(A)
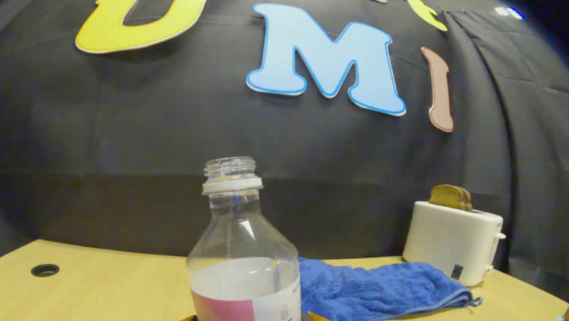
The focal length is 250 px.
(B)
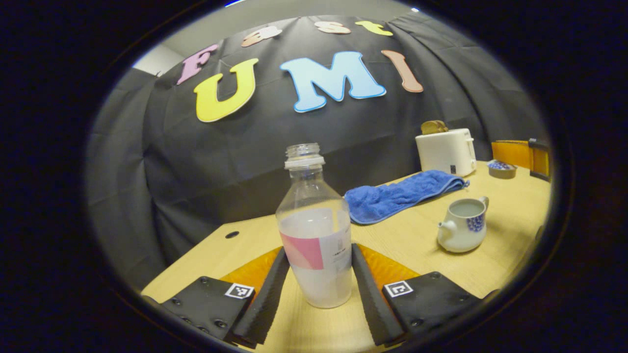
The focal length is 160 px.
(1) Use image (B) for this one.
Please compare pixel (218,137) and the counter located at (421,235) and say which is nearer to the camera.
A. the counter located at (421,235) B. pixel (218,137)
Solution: A
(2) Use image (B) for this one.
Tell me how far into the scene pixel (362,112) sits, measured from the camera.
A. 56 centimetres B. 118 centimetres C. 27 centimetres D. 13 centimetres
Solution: A
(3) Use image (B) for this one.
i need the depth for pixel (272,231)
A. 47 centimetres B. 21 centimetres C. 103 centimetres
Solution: A
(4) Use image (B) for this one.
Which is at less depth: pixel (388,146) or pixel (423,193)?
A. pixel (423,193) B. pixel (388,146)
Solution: A
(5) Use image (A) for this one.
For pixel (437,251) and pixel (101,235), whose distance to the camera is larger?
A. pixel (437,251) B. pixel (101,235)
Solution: A
